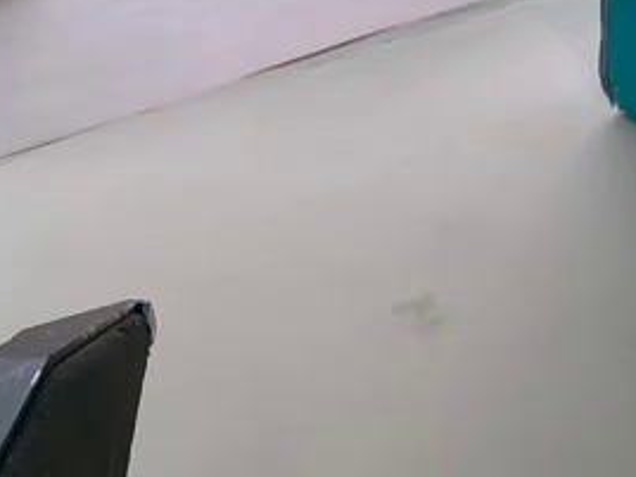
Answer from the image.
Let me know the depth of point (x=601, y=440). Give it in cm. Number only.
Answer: 16.4
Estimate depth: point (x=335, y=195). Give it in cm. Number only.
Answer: 23.4
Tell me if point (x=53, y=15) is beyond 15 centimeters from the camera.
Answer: yes
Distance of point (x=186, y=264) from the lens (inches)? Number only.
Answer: 8.8
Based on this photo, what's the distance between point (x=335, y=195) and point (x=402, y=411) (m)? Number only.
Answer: 0.072
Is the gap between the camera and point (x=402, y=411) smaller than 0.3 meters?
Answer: yes
